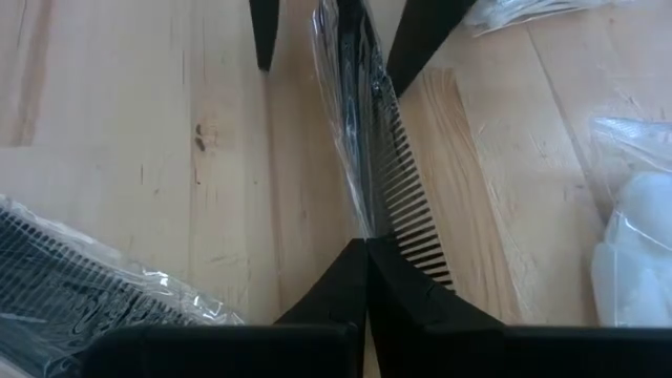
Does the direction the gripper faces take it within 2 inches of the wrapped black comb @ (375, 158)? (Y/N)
Y

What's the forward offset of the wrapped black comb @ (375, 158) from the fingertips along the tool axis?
6 millimetres forward.

